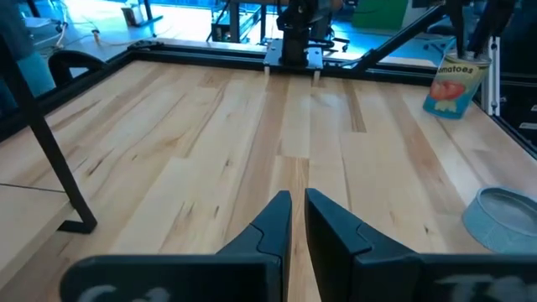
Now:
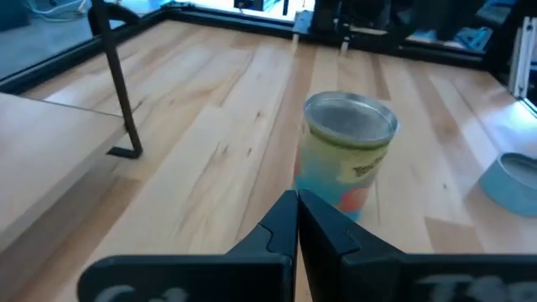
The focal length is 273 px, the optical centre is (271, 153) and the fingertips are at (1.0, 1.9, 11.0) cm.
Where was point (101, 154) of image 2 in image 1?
[47, 235]
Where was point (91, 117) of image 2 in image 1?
[30, 196]
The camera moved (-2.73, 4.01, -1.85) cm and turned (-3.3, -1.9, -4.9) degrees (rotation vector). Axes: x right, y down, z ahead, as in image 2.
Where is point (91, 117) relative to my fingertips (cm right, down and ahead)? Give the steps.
Same point in image 1: (30, 196)
Lens distortion: small
Without the rotation = (30, 196) rotated by (3.3, 1.9, 4.9) degrees = (45, 159)
Shift in x = 45 − 91 = -46 px
Pixels from centre = 45 − 271 = -226 px
Depth = (focal length × move right − pixels from centre × move ahead) ÷ shift = (273 × (-2.73) − (-226) × (-1.85)) ÷ (-46) = (-745.29 − 418.1) ÷ (-46) = -1163.39 ÷ (-46) = 25.3 cm
Right of the camera ≈ -16.9 cm
Down from the camera ≈ -3.4 cm
Offset = (right, down, depth) − fingertips = (-16.9, -3.4, 25.3) − (1.0, 1.9, 11.0) = (-17.9, -5.3, 14.3) cm
If I closed now, would that point be between the fingertips? no
